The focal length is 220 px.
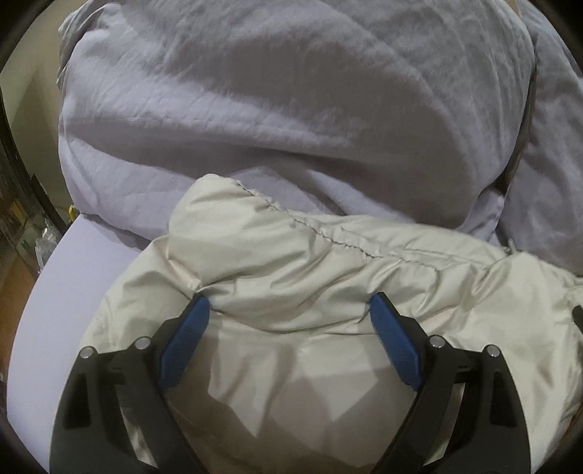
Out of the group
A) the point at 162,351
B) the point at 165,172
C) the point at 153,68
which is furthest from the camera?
the point at 165,172

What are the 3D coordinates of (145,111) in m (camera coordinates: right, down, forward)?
(-0.091, -0.080, 0.103)

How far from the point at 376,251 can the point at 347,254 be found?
1.8 cm

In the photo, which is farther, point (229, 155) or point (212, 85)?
point (229, 155)

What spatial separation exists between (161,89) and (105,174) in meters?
0.102

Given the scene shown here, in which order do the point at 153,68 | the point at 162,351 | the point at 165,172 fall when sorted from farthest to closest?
the point at 165,172
the point at 153,68
the point at 162,351

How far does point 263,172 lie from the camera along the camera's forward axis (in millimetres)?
130

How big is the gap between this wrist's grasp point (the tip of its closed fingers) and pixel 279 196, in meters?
0.060

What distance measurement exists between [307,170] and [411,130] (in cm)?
6.3

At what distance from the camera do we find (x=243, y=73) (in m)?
0.085

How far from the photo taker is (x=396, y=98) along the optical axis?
0.080 m

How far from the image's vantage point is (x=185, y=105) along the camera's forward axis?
10.1cm

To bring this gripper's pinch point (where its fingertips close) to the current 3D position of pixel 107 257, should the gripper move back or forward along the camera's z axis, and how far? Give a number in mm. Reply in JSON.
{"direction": "forward", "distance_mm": 58}

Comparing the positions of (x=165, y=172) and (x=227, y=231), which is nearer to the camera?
(x=227, y=231)

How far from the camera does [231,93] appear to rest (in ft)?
0.310

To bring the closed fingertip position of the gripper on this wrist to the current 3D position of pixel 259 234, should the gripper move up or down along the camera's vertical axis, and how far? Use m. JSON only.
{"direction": "up", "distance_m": 0.036}

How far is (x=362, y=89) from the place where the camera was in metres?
0.081

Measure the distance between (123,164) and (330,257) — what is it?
0.570ft

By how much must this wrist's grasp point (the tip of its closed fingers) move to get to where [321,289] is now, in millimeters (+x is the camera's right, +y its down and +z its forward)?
(16, -8, -19)

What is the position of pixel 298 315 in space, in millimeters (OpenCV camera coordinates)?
(4, 41, 113)

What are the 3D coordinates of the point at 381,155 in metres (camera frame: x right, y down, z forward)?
(0.050, -0.044, 0.108)

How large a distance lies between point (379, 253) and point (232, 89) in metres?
0.117

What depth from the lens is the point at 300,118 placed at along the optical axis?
100 millimetres

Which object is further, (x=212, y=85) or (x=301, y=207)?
(x=301, y=207)

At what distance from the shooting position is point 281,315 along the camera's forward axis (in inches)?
4.36

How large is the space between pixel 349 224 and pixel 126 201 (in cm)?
17.1

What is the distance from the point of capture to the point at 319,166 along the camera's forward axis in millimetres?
123
